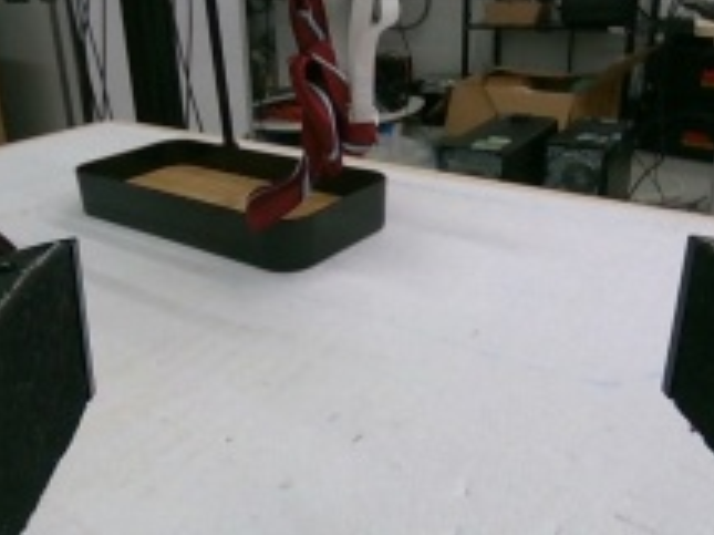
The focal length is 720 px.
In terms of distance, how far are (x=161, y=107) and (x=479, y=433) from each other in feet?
4.515

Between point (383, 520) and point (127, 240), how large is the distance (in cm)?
27.1

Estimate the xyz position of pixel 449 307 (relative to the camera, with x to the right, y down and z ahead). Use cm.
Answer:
(4.2, 1.8, 34.1)

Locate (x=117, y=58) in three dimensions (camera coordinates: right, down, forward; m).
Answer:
(-0.544, -0.475, 1.588)

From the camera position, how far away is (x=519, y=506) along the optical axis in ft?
0.730

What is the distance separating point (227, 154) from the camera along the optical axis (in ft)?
1.685

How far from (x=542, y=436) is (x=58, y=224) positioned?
34.2 centimetres

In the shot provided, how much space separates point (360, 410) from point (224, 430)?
0.050 meters

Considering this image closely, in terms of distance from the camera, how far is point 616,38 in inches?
119.03

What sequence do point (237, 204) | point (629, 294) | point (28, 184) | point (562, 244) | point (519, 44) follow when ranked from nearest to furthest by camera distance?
point (629, 294) → point (562, 244) → point (237, 204) → point (28, 184) → point (519, 44)

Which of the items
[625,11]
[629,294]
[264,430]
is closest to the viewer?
[264,430]

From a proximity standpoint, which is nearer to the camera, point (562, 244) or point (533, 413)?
point (533, 413)

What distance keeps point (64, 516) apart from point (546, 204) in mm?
346

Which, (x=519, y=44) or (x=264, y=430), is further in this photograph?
(x=519, y=44)

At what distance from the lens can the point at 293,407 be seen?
27.1 cm

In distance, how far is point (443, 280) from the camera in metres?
0.366

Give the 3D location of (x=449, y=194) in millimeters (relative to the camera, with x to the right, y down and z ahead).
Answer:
(61, -50, 492)

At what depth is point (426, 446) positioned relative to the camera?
0.249 m

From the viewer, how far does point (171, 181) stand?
0.507m

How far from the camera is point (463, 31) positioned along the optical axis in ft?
10.636

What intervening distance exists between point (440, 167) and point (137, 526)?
62.71 inches

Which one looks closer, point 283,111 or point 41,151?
point 41,151

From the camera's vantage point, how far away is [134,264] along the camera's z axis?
1.296 ft
